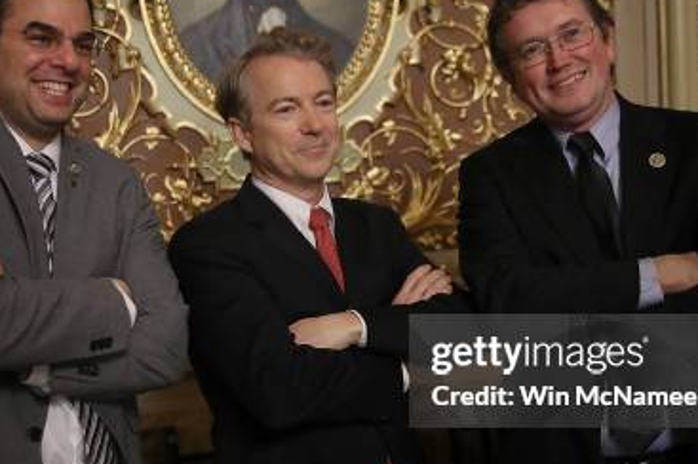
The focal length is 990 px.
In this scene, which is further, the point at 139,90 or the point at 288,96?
the point at 139,90

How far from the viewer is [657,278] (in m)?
1.89

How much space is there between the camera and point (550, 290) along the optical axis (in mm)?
1902

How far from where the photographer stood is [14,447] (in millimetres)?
1730

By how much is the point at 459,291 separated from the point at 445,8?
1622 millimetres

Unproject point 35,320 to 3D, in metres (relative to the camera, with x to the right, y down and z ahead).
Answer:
(-0.53, 0.15, 1.66)

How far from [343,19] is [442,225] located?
0.77 m

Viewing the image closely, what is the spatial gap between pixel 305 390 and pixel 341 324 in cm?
15

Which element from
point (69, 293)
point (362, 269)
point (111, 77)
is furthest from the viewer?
point (111, 77)

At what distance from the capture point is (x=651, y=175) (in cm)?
202

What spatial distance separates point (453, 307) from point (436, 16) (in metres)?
1.66

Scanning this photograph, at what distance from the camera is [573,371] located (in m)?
1.84

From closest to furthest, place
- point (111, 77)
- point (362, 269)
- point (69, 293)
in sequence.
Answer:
point (69, 293)
point (362, 269)
point (111, 77)

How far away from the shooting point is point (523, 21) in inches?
82.3

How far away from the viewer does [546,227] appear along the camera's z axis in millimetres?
2036

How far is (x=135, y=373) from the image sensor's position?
180 cm

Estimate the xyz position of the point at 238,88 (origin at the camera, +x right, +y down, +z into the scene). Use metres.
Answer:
(-0.23, -0.30, 2.06)

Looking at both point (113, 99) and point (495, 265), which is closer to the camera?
point (495, 265)

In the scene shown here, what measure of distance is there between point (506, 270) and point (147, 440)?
1466mm

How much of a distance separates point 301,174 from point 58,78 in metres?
0.51

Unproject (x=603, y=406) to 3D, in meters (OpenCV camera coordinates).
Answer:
(0.47, 0.32, 1.87)

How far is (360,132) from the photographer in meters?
3.35

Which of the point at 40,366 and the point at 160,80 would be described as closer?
the point at 40,366
